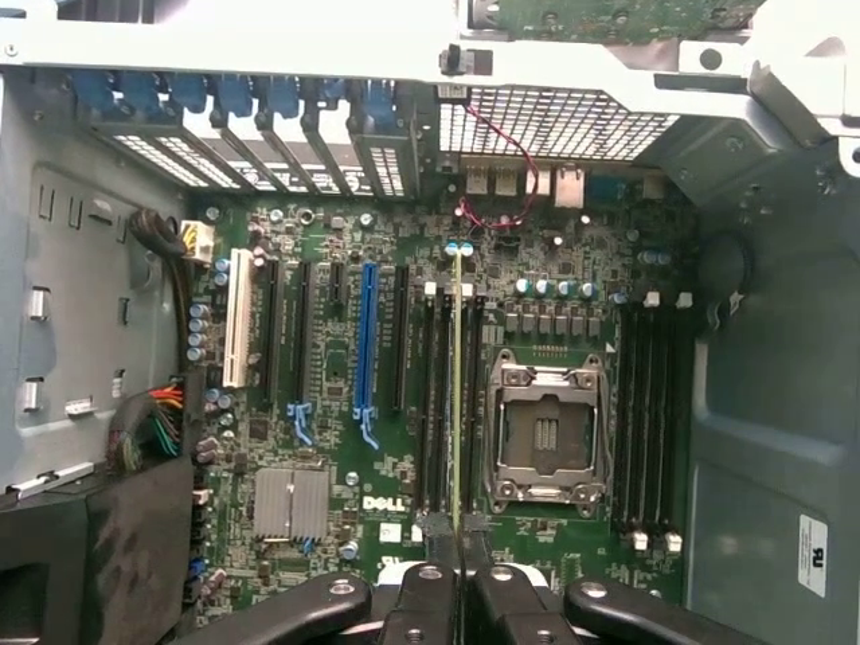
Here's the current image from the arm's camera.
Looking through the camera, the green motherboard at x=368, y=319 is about thirty-three centimetres away.
